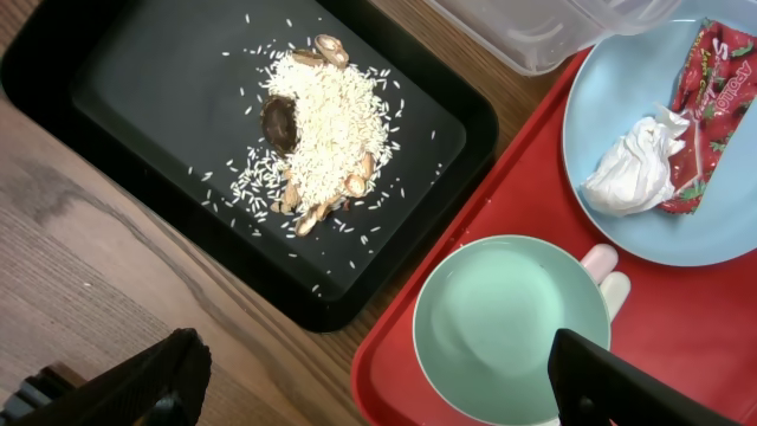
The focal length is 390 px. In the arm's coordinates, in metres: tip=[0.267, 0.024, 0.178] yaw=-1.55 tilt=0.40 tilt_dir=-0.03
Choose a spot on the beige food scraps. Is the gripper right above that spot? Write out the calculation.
Beige food scraps: pixel (319, 130)
Spot straight below the gripper: (371, 244)
Error right in the picture: about -0.036 m
Error up in the picture: about 0.081 m
Picture right, in the arm's axes = (cos(yaw), sin(yaw)) = (cos(-1.55), sin(-1.55)) = (0.021, -1.000)
Picture up, in the arm's axes = (-sin(yaw), cos(yaw)) = (1.000, 0.021)
Move = error right * picture right + error up * picture up = -0.036 * (0.021, -1.000) + 0.081 * (1.000, 0.021) = (0.080, 0.038) m
Target = tip + move = (0.267, 0.024) + (0.080, 0.038) = (0.347, 0.062) m
Length of the move = sqrt(0.080^2 + 0.038^2) = 0.089 m
Lined up (within 0.02 m)? 0.089 >= 0.02, so no
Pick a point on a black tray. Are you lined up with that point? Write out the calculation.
Black tray: pixel (143, 71)
Spot straight below the gripper: (371, 244)
Error right in the picture: about -0.163 m
Error up in the picture: about 0.123 m
Picture right, in the arm's axes = (cos(yaw), sin(yaw)) = (cos(-1.55), sin(-1.55)) = (0.021, -1.000)
Picture up, in the arm's axes = (-sin(yaw), cos(yaw)) = (1.000, 0.021)
Move = error right * picture right + error up * picture up = -0.163 * (0.021, -1.000) + 0.123 * (1.000, 0.021) = (0.120, 0.166) m
Target = tip + move = (0.267, 0.024) + (0.120, 0.166) = (0.387, 0.190) m
Length of the move = sqrt(0.120^2 + 0.166^2) = 0.205 m
Lined up (within 0.02 m)? 0.205 >= 0.02, so no
